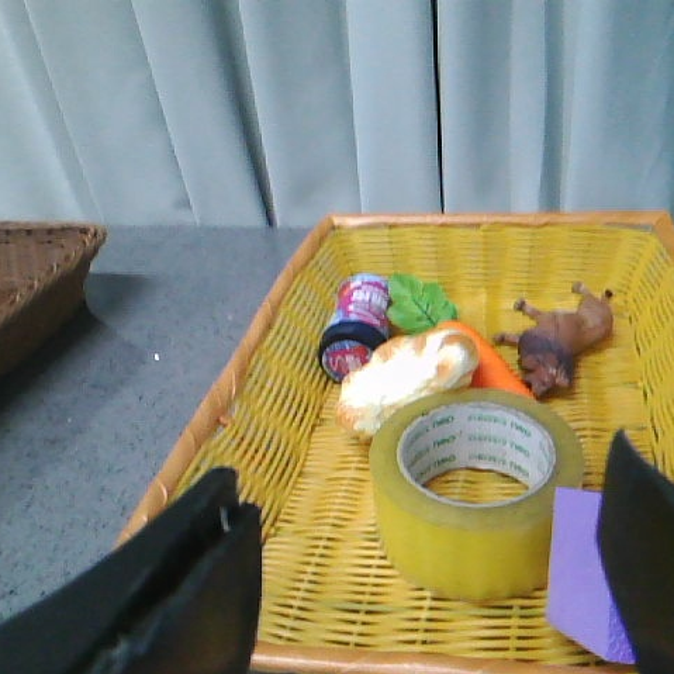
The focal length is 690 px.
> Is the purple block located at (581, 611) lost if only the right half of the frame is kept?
no
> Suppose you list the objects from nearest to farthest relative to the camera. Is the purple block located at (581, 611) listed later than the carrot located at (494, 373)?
no
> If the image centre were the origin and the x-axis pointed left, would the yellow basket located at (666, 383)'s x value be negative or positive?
negative
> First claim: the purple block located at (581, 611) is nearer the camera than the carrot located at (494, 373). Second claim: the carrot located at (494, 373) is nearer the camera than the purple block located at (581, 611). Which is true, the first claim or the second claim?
the first claim
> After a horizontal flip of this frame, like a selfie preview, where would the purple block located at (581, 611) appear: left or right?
left
